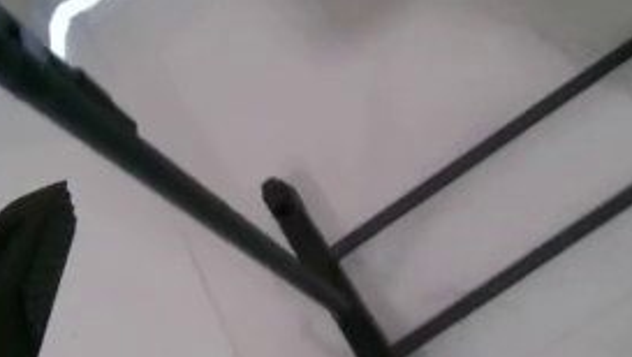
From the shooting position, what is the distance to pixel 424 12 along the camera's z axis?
102.6 cm

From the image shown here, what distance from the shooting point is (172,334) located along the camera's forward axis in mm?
965

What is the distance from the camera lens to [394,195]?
93.1 cm

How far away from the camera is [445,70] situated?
3.210 ft

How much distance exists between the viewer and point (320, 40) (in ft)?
3.51

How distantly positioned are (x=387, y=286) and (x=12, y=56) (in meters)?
0.57

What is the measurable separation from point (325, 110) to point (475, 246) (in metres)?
0.28

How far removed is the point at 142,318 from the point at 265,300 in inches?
7.04

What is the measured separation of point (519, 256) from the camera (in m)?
0.85

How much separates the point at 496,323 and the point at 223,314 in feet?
1.11

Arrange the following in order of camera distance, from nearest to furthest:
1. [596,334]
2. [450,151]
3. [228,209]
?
[228,209] → [596,334] → [450,151]

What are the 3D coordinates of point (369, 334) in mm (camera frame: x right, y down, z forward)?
(59, 176, 843)

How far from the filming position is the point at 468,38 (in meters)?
0.99

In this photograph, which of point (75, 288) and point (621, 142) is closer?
point (621, 142)

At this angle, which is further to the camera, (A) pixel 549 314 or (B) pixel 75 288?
(B) pixel 75 288

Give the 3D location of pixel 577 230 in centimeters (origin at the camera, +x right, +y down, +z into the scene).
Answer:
(28.5, 5.8, 83.4)

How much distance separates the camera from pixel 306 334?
2.951 ft

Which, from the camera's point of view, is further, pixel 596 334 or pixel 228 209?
pixel 596 334

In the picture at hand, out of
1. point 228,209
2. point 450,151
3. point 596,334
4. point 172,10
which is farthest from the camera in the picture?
point 172,10

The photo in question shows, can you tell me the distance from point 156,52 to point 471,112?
50.5cm

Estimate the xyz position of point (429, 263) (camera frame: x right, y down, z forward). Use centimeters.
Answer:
(13.1, 9.9, 88.1)

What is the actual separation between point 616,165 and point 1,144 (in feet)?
3.02

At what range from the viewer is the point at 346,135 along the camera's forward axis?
99.1 centimetres
